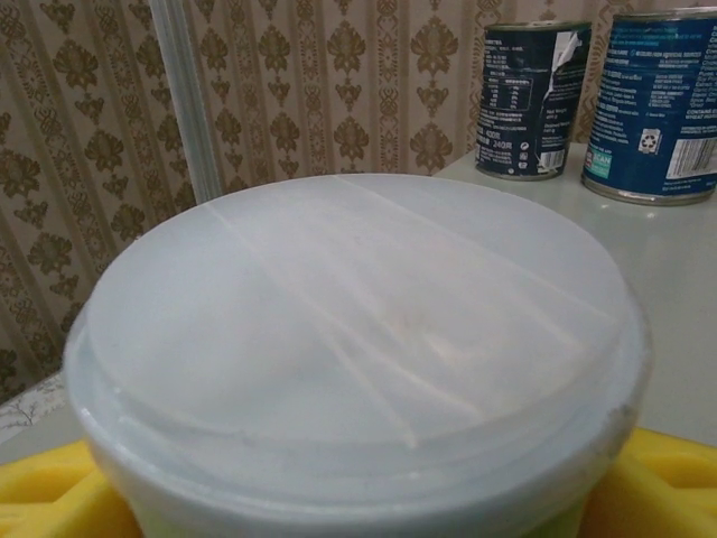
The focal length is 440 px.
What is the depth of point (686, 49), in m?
0.24
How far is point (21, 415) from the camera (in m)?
0.61
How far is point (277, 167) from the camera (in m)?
0.83
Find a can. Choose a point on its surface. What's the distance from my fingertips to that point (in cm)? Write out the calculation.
Where the fingertips would meet: pixel (367, 435), depth ≈ 9.3 cm
Can: pixel (533, 66), depth ≈ 29.9 cm
Ahead = object depth − fingertip depth = 29.9 − 9.3 = 20.6 cm
Right of the fingertips ≈ 11.7 cm
Down from the fingertips ≈ -17.5 cm
Distance = √(ahead² + right² + down²) = √(20.6² + 11.7² + (-17.5)²) = 29.5 cm
